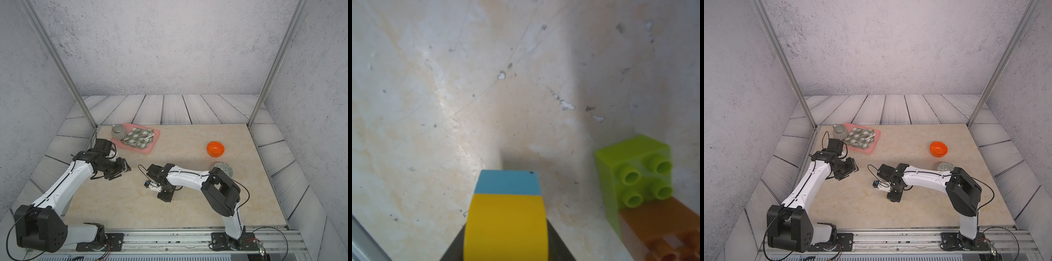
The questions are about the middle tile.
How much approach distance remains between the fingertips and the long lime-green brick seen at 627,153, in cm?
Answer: 1.1 centimeters.
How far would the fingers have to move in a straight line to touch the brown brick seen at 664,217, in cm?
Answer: 8.8 centimeters.
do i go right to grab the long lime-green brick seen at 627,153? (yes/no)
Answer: Yes.
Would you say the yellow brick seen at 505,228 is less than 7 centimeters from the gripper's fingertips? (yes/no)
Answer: Yes.
